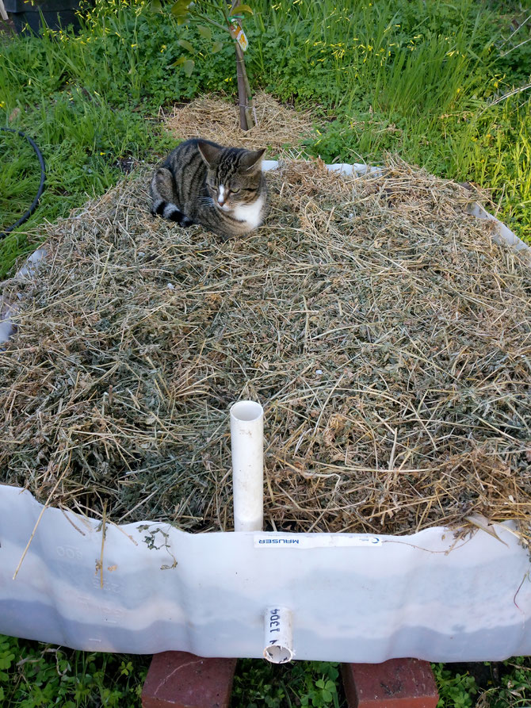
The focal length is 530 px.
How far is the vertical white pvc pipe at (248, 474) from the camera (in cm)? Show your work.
Edges: (247, 400), (246, 531)
Actual span ≈ 31.2 cm
Apparent span = √((247 - 246)² + (531 - 400)²) = 131 px
Distance from the camera = focal length × actual span / apparent span = 530 × 31.2 / 131 = 126.2 cm
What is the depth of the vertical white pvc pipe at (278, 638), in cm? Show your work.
Edges: (278, 606), (278, 664)
Actual span ≈ 15.0 cm
Apparent span = 664 - 606 = 58 px
Distance from the camera = focal length × actual span / apparent span = 530 × 15.0 / 58 = 137.1 cm
